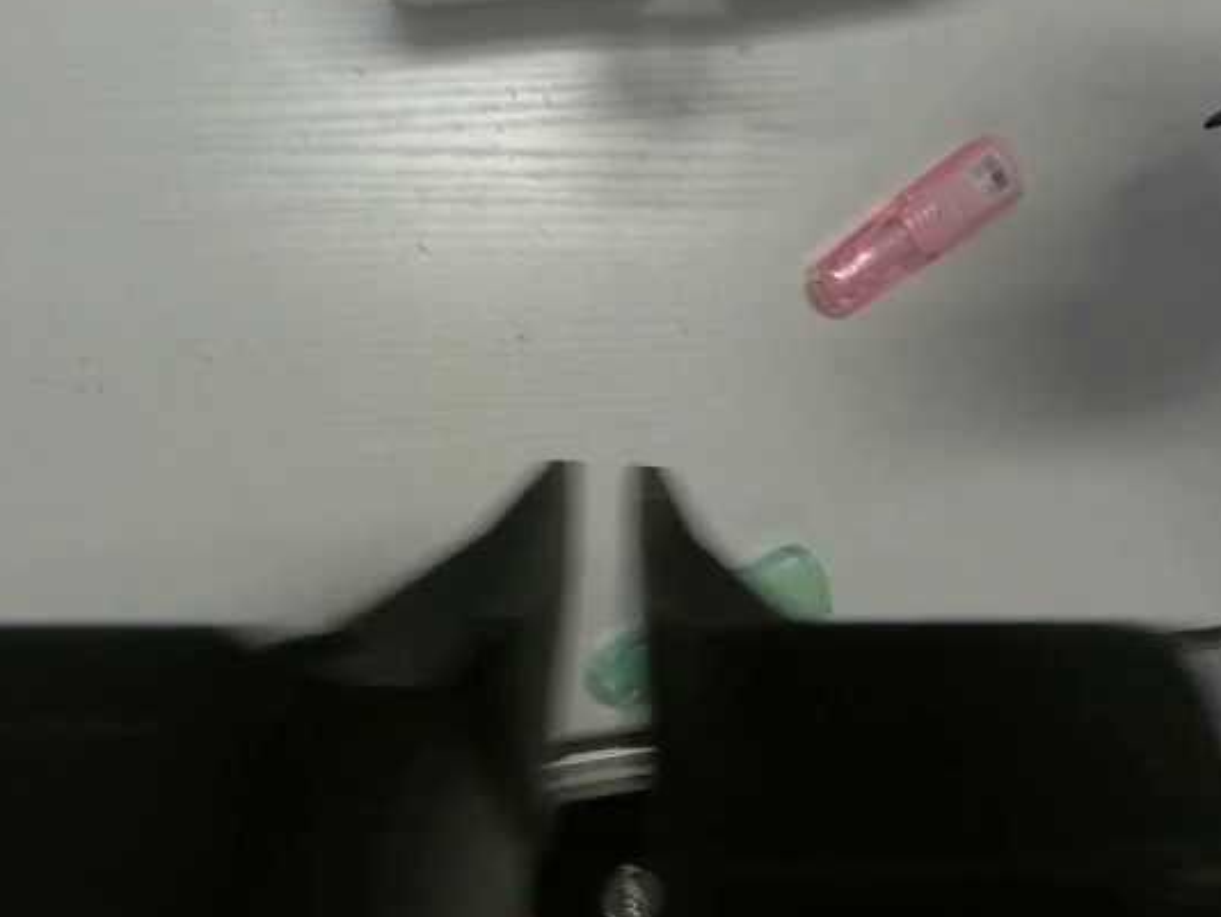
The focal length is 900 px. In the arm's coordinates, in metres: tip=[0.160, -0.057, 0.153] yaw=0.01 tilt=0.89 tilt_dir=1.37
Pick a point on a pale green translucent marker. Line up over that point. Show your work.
Pale green translucent marker: at (785, 575)
Where the gripper would land: (508, 426)
Offset right in the image ~ 0.008 m
Offset up in the image ~ -0.003 m
Image right, in the arm's axes = (cos(yaw), sin(yaw)) = (cos(0.01), sin(0.01)) = (1.000, 0.010)
Image up, in the arm's axes = (-sin(yaw), cos(yaw)) = (-0.010, 1.000)
Move = offset right * image right + offset up * image up = 0.008 * (1.000, 0.010) + (-0.003) * (-0.010, 1.000) = (0.008, -0.003) m
Target = tip + move = (0.160, -0.057) + (0.008, -0.003) = (0.168, -0.060) m
Length of the move = sqrt(0.008**2 + (-0.003)**2) = 0.009 m
Lined up before moving (within 0.02 m)? 0.009 < 0.02, so yes
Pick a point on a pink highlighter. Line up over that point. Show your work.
Pink highlighter: at (975, 186)
Where the gripper would land: (508, 426)
Offset right in the image ~ 0.162 m
Offset up in the image ~ 0.081 m
Image right, in the arm's axes = (cos(yaw), sin(yaw)) = (cos(0.01), sin(0.01)) = (1.000, 0.010)
Image up, in the arm's axes = (-sin(yaw), cos(yaw)) = (-0.010, 1.000)
Move = offset right * image right + offset up * image up = 0.162 * (1.000, 0.010) + 0.081 * (-0.010, 1.000) = (0.161, 0.083) m
Target = tip + move = (0.160, -0.057) + (0.161, 0.083) = (0.321, 0.026) m
Length of the move = sqrt(0.161**2 + 0.083**2) = 0.181 m
Lined up before moving (within 0.02 m)? 0.181 >= 0.02, so no
